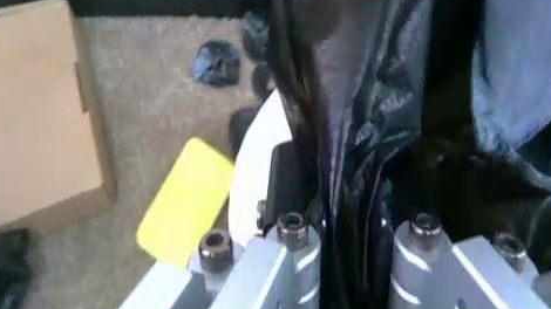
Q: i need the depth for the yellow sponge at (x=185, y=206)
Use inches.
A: 16.8 inches
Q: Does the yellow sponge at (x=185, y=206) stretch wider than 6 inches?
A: No
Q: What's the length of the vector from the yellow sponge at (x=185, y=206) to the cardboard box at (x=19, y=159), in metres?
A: 0.165 metres
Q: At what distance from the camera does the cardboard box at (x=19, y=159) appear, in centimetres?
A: 37.5 centimetres
